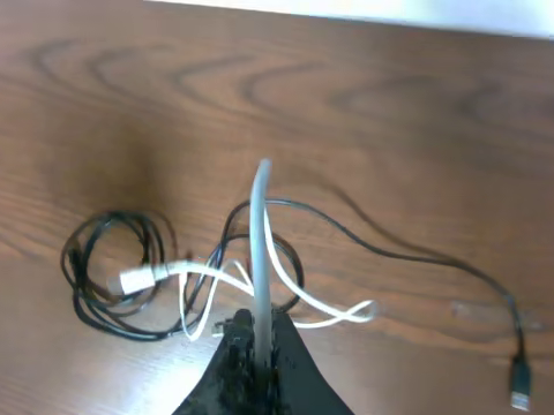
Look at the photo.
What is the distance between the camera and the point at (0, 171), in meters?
0.439 m from the camera.
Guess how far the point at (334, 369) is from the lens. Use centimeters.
It's 38.6 cm away.
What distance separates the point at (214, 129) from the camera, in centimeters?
Roughly 43.4 cm from the viewpoint.
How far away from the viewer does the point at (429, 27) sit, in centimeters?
The point at (429, 27) sits about 43.9 cm away.
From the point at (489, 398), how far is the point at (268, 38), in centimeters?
Roughly 45.1 cm.
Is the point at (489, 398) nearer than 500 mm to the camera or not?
Yes.
